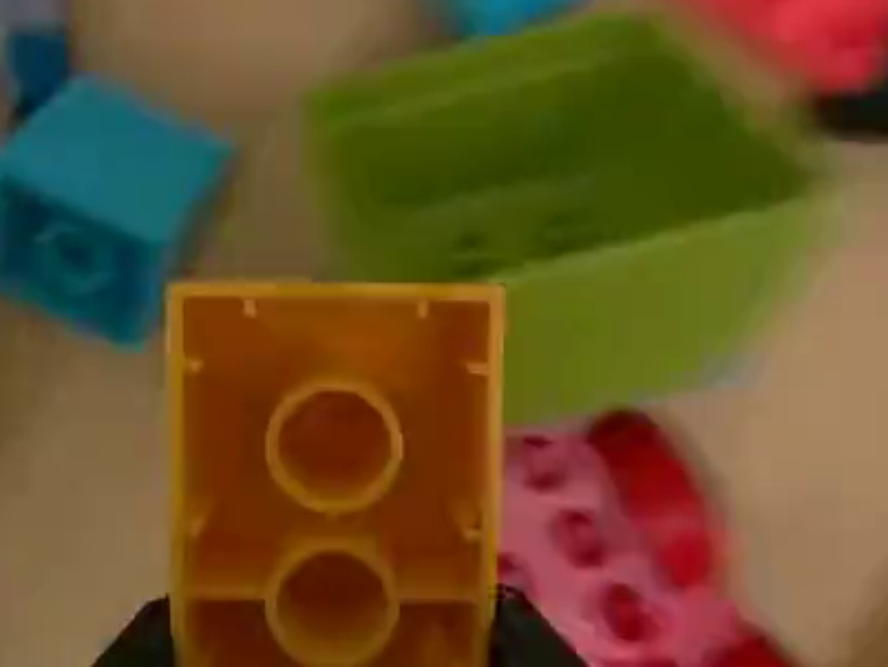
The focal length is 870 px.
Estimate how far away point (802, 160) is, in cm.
11.5
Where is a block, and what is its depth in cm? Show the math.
Position in the image: (339, 427)
Endpoints: (173, 565), (493, 565)
Size in pixels = 493 - 173 = 320 px
Real size ≈ 3.1 cm
Distance from the camera = focal length · real size / size in pixels = 870 · 3.1 / 320 = 8.4 cm
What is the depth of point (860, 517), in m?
0.170
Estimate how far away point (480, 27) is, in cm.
14.8
